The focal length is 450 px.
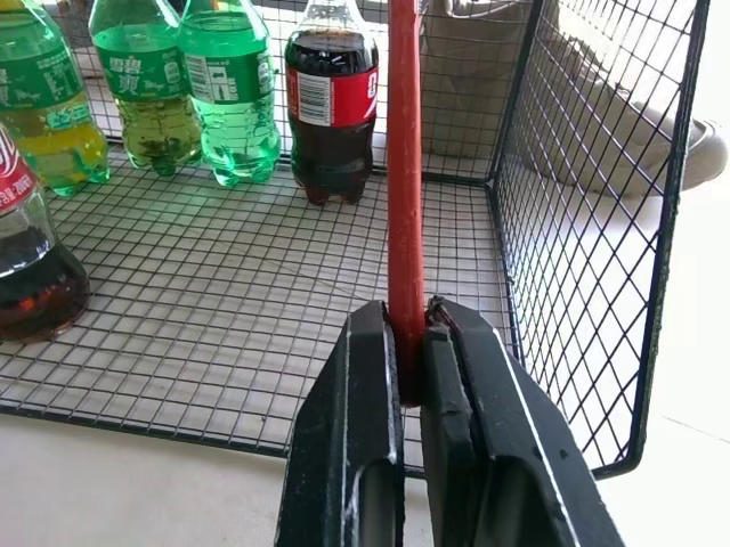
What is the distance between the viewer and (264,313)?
0.844 ft

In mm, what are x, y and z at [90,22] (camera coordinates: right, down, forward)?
(-176, -164, 291)

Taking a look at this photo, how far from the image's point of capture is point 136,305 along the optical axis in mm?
256

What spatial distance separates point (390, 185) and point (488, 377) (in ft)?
0.130

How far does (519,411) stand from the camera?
0.204 feet

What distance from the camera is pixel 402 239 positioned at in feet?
0.270

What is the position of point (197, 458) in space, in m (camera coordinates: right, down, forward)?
(-0.070, 0.081, 0.194)

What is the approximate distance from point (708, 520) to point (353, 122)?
0.271 metres

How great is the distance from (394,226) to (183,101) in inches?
11.51

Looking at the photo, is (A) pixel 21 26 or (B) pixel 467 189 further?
(B) pixel 467 189

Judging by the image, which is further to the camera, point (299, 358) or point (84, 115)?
point (84, 115)

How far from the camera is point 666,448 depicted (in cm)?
21.3

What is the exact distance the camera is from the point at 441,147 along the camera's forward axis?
0.380 m

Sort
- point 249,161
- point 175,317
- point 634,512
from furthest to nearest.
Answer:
point 249,161 → point 175,317 → point 634,512

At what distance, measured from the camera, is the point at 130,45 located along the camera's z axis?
289mm

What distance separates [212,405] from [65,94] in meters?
0.228

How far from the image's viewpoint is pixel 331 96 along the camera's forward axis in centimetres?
27.5

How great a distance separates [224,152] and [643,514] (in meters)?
0.323

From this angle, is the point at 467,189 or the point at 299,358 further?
the point at 467,189

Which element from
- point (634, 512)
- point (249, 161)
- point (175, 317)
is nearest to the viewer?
point (634, 512)

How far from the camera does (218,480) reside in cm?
18.7

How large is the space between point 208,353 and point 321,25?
0.199 meters

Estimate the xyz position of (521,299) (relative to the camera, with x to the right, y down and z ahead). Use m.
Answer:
(0.099, 0.016, 0.272)
